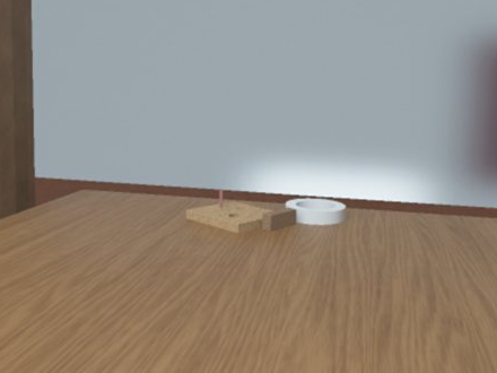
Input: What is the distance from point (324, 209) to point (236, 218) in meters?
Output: 0.168
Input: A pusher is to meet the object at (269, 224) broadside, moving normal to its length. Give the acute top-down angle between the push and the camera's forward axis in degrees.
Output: 47
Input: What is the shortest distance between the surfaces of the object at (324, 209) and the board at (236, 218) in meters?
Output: 0.018
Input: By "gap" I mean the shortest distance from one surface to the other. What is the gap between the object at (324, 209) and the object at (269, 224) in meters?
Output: 0.016
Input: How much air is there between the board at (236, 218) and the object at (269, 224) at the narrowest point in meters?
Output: 0.010
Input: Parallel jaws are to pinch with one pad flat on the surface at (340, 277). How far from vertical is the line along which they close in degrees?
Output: 0
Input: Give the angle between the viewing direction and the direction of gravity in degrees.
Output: 79
